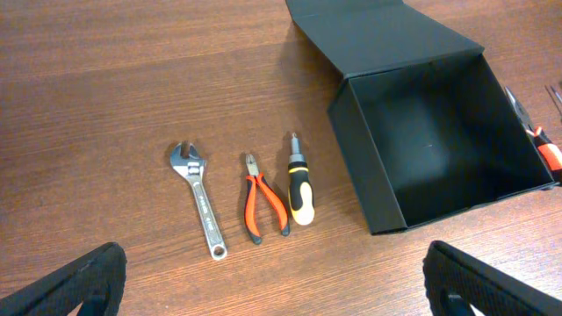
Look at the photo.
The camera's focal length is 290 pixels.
forward end effector travel left to the silver wrench seen at (188,166) - 23.9 cm
the yellow-black screwdriver seen at (301,197) distance (gripper tips) - 24.2 cm
the silver wrench seen at (188,166) left-right relation to gripper - left
